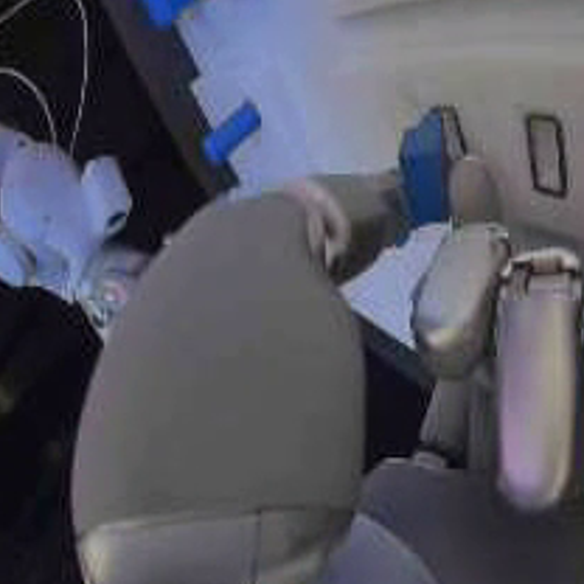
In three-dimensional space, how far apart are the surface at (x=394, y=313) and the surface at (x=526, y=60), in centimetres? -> 22.4 cm.
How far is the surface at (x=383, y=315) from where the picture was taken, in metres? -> 0.311 m.
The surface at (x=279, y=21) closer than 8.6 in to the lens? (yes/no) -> Yes.
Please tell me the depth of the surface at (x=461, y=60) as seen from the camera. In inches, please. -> 3.7 in.
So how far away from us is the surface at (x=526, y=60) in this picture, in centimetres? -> 7.5 cm.
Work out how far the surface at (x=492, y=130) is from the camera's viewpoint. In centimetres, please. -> 9.9 cm.
